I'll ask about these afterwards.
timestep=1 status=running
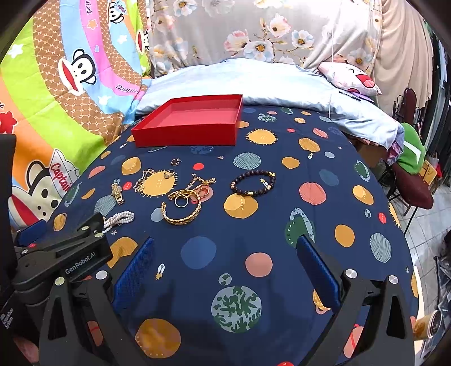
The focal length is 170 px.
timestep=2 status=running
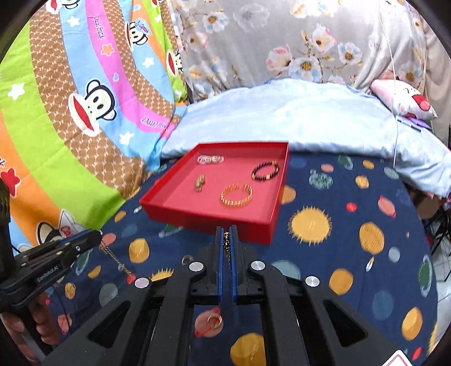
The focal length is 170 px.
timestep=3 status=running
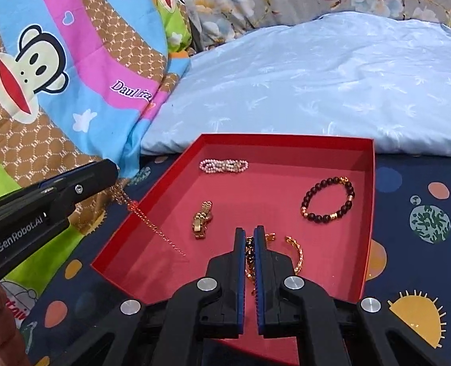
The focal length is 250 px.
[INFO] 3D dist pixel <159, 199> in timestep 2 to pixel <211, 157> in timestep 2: 7.1 inches
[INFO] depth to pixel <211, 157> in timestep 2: 17.8 inches
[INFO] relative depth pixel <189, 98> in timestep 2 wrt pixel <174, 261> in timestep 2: 30.4 inches
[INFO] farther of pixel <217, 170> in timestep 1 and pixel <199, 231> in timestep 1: pixel <217, 170> in timestep 1
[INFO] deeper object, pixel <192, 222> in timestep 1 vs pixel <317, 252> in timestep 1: pixel <192, 222> in timestep 1
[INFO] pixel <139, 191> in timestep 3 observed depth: 15.3 inches
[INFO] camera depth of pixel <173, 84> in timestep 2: 33.7 inches
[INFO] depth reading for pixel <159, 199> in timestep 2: 13.7 inches
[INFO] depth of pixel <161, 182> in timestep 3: 11.9 inches
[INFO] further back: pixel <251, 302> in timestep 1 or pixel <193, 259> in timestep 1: pixel <193, 259> in timestep 1
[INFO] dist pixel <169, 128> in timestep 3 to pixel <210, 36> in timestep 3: 31.8 inches
